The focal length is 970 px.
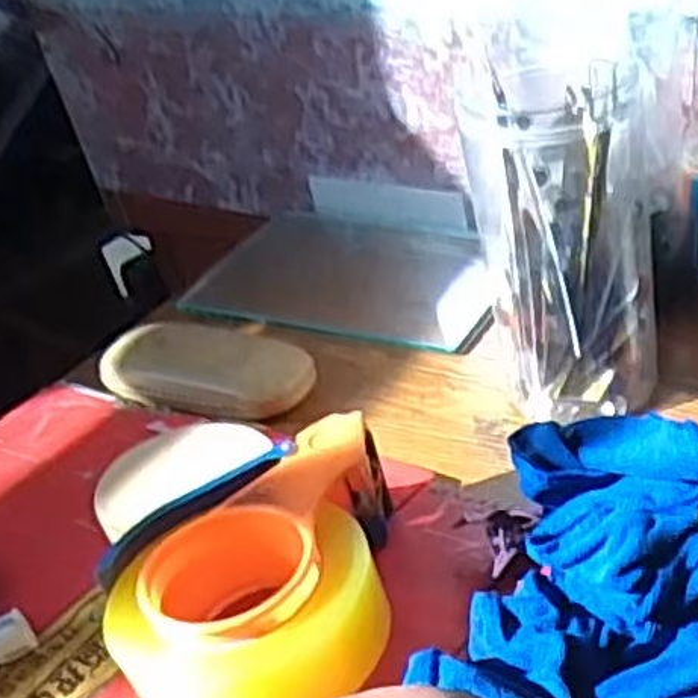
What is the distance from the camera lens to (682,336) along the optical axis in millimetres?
676

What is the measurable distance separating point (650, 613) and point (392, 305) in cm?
51.3

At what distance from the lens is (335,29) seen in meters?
0.796

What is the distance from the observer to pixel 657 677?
38.7 centimetres

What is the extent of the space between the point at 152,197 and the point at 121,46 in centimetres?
13.5

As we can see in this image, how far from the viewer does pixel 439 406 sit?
639 millimetres

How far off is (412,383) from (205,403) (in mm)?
136

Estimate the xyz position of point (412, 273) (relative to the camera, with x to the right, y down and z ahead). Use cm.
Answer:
(5.9, -6.2, 87.5)

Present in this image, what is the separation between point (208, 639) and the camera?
1.376ft

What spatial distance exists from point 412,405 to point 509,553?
0.616 ft

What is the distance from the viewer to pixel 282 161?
0.900 meters

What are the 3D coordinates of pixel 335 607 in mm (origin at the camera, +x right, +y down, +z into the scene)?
(-6, 115, 429)

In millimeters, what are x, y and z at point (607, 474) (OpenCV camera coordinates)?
(124, 59, 453)

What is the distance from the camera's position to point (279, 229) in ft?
2.983

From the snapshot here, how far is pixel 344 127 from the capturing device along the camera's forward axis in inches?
33.03

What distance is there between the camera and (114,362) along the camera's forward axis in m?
0.714
